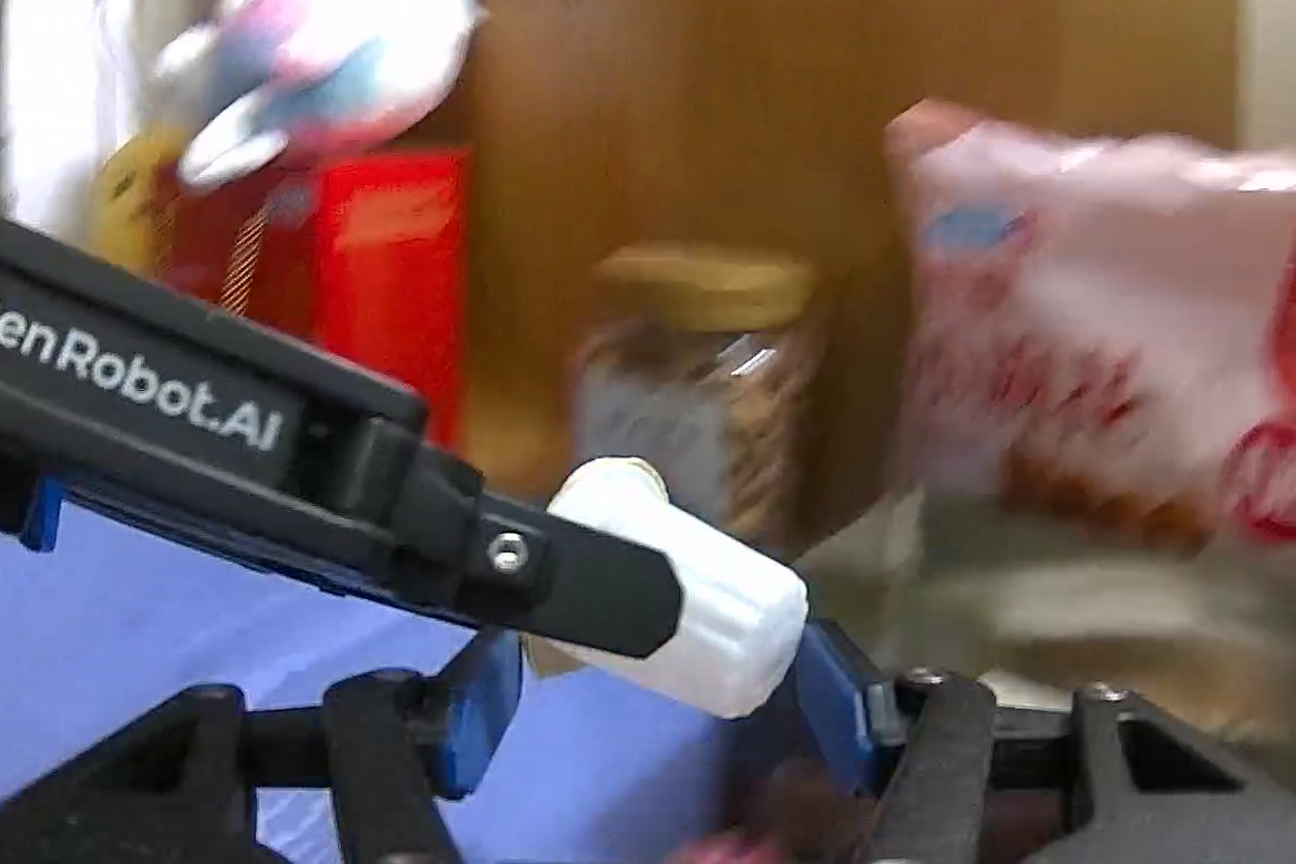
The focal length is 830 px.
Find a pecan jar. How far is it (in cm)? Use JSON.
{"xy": [699, 359], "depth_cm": 33.1}
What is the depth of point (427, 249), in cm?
41.9
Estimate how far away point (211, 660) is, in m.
0.288
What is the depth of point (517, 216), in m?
0.465
